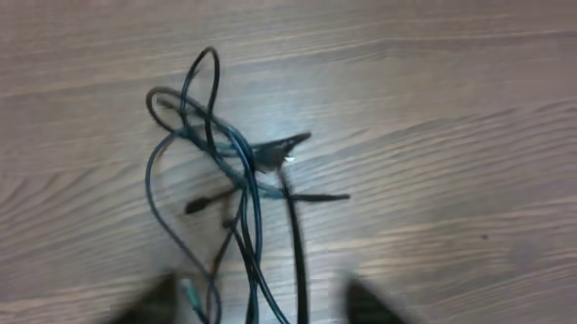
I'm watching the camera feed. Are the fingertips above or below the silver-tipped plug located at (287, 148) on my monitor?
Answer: below
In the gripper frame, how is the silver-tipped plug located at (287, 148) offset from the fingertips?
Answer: 0.024 m right, then 0.059 m down, then 0.264 m forward
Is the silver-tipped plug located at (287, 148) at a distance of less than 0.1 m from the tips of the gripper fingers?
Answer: no
